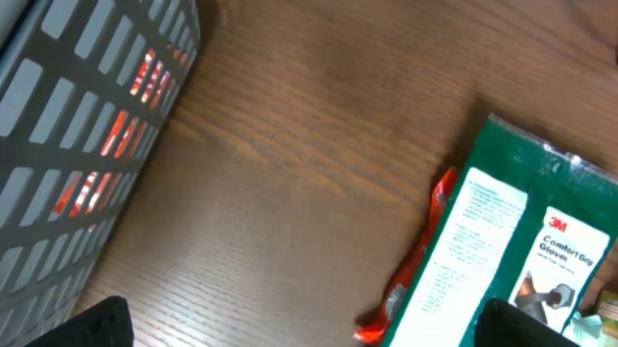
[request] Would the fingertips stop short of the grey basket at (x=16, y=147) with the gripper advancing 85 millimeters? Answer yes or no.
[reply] no
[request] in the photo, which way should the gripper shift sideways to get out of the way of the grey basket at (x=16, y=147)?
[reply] right
